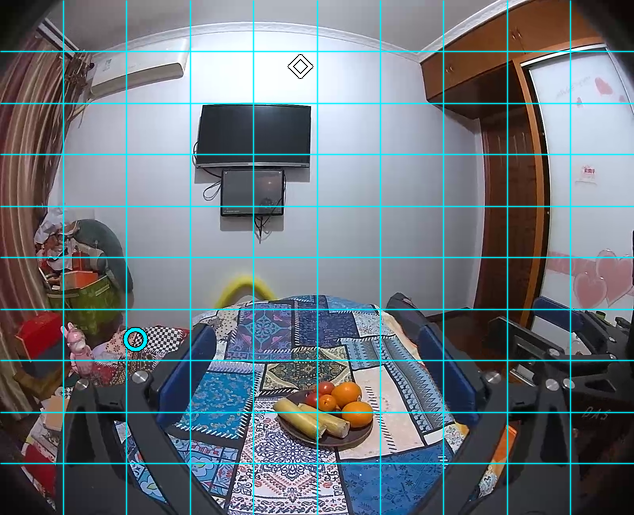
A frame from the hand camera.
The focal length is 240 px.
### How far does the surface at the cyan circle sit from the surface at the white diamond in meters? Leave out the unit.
1.97

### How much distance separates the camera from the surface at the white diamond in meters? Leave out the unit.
1.39

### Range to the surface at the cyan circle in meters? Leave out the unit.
0.81

